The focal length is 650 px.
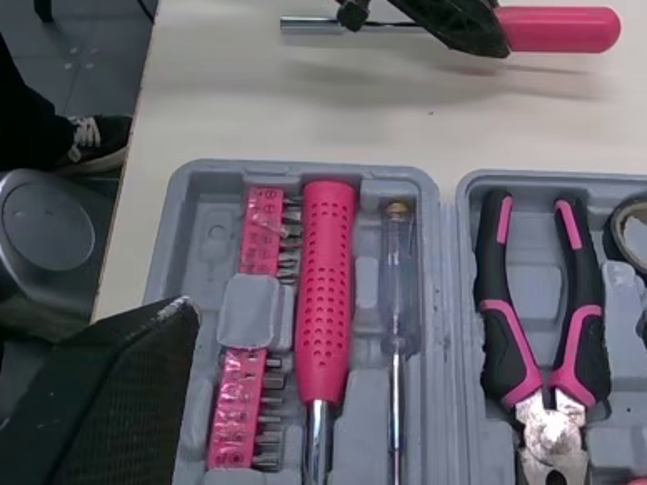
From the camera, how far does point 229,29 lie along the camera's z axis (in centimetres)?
37.4

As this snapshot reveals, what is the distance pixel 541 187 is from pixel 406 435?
0.127 metres

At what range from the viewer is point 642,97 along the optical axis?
335mm

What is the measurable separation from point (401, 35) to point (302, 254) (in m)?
0.158

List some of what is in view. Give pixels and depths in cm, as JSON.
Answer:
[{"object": "tool case", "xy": [422, 374], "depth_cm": 24.2}, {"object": "slim screwdriver", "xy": [394, 355], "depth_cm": 24.9}]

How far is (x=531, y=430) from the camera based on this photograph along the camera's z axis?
22.8 cm

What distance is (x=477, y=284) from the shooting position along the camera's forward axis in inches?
10.34

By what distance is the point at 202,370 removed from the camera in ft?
0.852

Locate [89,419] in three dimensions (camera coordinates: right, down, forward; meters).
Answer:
(-0.023, 0.017, 0.064)

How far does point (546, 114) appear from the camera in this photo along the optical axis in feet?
1.085

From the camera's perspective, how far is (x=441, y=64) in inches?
13.87

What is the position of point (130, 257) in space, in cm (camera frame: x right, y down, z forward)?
(-8.5, 0.7, 29.6)

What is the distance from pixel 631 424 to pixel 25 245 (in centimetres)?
31.9

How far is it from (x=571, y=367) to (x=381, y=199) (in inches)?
4.18

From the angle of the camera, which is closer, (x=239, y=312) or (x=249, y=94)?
(x=239, y=312)

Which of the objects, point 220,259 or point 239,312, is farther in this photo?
point 220,259

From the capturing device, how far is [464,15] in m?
0.300

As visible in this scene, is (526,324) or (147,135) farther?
(147,135)
